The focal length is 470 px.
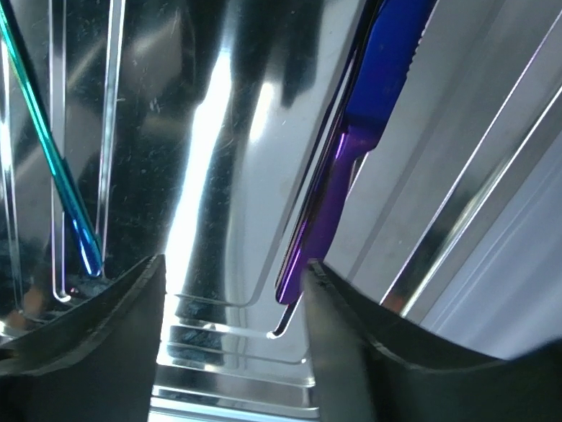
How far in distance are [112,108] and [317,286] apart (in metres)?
0.120

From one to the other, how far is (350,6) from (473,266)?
13.0 cm

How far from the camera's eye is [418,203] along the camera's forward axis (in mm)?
221

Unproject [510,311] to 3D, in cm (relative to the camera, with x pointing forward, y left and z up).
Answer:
(19.7, -9.2, -4.1)

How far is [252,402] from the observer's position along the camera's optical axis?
314 millimetres

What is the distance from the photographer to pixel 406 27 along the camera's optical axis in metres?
0.173

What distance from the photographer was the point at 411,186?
215mm

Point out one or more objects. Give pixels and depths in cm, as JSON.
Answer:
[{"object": "steel tray", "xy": [211, 118], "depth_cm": 19.1}, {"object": "utensils", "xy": [44, 130], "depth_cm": 18.6}]

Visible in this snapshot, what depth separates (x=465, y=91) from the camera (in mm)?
189

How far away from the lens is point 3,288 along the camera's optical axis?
24.4cm

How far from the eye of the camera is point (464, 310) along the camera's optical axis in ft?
0.732

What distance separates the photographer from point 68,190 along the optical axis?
20.5 centimetres

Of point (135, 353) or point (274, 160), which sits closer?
point (135, 353)

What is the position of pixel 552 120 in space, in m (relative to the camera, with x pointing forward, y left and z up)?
(0.190, -0.104, 0.035)

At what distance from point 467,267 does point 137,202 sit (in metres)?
0.158

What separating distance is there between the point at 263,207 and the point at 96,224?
3.25 inches

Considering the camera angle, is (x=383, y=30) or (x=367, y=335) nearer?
(x=367, y=335)

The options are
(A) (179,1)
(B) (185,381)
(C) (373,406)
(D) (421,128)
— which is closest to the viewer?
(C) (373,406)
